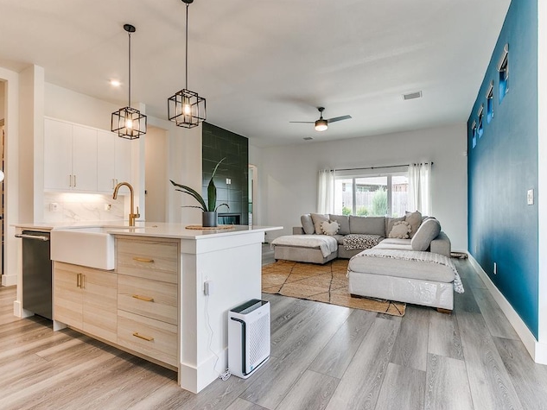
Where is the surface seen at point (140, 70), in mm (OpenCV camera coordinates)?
(-1703, -1726, 3612)

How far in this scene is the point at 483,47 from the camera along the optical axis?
308cm

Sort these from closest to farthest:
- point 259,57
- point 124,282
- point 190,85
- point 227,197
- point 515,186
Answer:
point 124,282
point 515,186
point 259,57
point 190,85
point 227,197

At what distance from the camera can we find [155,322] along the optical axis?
1755 millimetres

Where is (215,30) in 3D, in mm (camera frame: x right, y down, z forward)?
(-573, -1730, 2795)

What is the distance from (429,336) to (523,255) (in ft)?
3.21

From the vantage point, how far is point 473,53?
3209 millimetres

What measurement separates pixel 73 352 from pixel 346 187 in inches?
250

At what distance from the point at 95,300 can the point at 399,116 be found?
18.0ft

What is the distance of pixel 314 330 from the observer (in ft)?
7.99

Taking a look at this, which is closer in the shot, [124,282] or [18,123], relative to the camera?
[124,282]

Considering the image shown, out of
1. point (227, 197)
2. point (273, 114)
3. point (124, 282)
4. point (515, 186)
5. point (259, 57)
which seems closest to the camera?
point (124, 282)

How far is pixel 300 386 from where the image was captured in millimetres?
1662

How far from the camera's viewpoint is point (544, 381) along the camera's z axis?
1688 mm

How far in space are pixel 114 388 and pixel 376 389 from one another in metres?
1.51

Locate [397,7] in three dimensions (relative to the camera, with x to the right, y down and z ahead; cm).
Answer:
(107, -172, 245)

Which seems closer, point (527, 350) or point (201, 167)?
point (527, 350)

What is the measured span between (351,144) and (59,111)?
589 centimetres

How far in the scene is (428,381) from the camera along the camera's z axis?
1.70 metres

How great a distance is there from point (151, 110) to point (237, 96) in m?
1.74

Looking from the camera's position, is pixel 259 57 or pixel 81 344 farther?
pixel 259 57

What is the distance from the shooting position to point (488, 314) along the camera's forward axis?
9.04 ft

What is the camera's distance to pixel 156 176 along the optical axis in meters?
5.80
